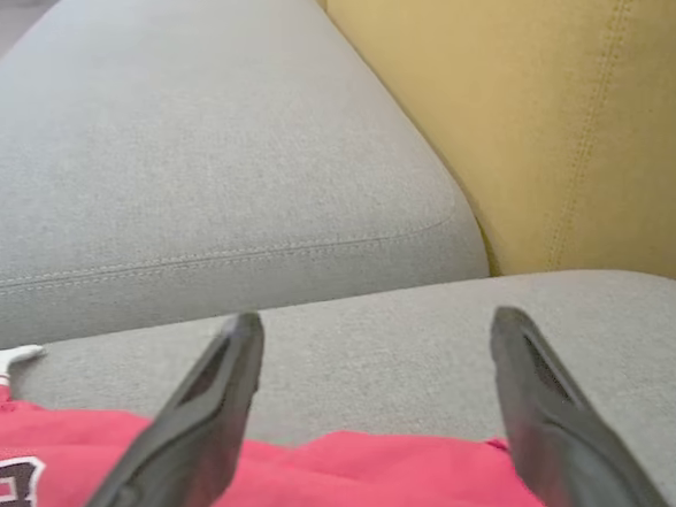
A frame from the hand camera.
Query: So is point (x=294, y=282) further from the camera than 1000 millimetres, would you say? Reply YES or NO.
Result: NO.
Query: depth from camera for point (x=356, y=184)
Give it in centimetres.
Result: The camera is 50.4 centimetres from point (x=356, y=184).
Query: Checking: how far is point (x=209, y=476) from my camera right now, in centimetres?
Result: Point (x=209, y=476) sits about 8.0 centimetres away.
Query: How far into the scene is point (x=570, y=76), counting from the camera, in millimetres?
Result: It's 413 millimetres away.
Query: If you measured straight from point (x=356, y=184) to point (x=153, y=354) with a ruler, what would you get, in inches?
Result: I'd say 9.9 inches.
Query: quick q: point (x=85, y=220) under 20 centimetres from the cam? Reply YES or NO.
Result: NO.
